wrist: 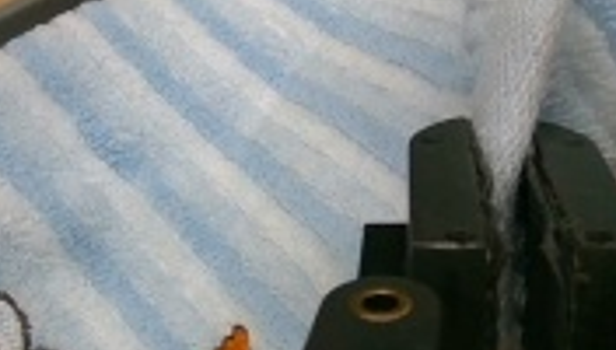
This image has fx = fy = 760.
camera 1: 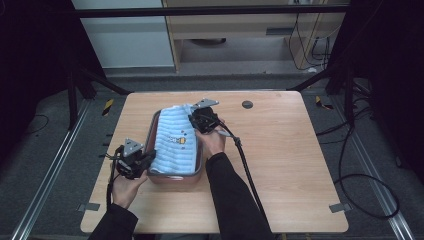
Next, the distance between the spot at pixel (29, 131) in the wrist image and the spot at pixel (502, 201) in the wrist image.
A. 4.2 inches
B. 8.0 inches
A
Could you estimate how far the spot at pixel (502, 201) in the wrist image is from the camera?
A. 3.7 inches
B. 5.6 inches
A
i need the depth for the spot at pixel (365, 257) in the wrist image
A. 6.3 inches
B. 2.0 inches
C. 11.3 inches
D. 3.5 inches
D
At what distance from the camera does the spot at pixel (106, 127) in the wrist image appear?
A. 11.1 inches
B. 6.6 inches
B
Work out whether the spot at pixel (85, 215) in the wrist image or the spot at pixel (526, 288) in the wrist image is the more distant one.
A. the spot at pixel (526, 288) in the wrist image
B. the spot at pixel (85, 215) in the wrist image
B
